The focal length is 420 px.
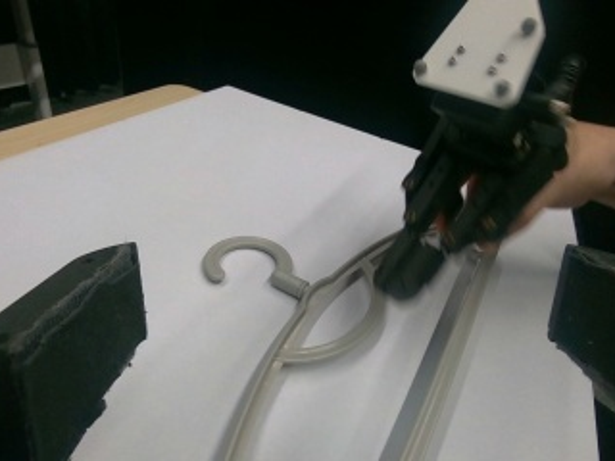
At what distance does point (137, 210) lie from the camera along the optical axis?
356 millimetres

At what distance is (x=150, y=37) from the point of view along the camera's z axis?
4.736 feet

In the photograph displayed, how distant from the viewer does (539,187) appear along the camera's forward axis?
8.73 inches

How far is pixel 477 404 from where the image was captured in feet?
0.824

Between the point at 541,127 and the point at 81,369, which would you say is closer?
the point at 81,369

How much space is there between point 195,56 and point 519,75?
139.0cm

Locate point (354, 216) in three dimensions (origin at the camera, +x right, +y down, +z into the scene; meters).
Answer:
(0.044, -0.014, 0.396)

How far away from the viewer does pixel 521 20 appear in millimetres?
192

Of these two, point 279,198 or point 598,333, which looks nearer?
point 598,333

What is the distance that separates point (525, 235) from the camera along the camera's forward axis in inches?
16.20

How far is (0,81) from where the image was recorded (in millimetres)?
1535

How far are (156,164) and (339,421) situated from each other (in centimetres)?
30.5

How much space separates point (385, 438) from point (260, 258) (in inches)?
6.31

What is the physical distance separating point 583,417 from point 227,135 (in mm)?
423

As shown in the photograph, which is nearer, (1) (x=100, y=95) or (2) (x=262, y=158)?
(2) (x=262, y=158)

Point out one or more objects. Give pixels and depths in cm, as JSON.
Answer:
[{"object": "hook", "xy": [246, 242], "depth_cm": 33.9}]

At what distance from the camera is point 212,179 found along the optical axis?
1.352 ft

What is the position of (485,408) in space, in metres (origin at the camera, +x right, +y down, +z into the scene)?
(0.107, 0.107, 0.249)
